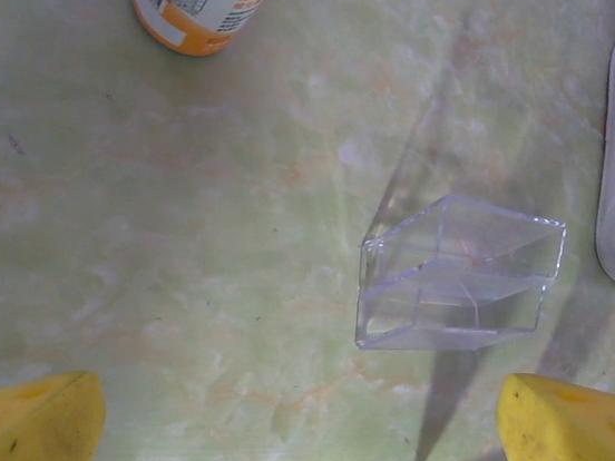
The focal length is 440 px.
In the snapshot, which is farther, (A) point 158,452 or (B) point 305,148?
(B) point 305,148

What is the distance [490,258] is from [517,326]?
62mm

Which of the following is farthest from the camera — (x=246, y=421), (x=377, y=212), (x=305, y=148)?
(x=377, y=212)

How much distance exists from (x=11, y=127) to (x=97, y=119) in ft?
0.112

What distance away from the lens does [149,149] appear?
0.679 ft

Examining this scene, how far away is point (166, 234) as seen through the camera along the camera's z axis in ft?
0.682

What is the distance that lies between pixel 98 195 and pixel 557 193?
355mm

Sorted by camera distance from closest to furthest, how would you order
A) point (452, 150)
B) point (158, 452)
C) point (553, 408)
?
1. point (553, 408)
2. point (158, 452)
3. point (452, 150)

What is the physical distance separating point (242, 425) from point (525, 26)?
0.375 meters

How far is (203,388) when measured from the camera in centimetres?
21.2

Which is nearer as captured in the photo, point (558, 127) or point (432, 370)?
point (432, 370)

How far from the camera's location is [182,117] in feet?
0.708

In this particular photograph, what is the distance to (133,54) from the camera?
206 millimetres

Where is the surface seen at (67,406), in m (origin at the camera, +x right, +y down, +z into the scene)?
(-0.045, 0.033, 0.080)

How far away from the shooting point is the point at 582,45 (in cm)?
41.1

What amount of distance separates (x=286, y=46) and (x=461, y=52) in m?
0.149

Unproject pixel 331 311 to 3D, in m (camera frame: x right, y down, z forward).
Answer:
(0.014, 0.046, 0.252)

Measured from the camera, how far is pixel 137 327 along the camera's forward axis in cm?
19.8

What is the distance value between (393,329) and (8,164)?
0.711ft

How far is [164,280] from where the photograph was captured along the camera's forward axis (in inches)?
8.11

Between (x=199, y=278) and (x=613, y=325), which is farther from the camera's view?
(x=613, y=325)

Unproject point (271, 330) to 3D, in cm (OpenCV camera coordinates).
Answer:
(-1.9, 5.3, 23.2)

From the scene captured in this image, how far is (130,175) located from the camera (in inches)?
7.94
